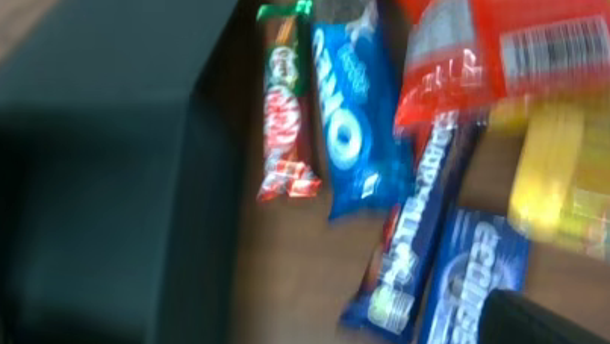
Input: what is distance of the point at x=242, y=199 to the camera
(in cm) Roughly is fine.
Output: 32 cm
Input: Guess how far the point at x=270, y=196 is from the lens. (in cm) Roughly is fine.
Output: 30 cm
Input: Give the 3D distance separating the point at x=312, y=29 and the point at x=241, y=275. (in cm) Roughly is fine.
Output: 16 cm
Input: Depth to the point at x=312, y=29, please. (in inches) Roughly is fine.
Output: 12 in
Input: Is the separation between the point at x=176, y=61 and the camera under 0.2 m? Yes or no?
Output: No
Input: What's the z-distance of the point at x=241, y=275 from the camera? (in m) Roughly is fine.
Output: 0.31 m
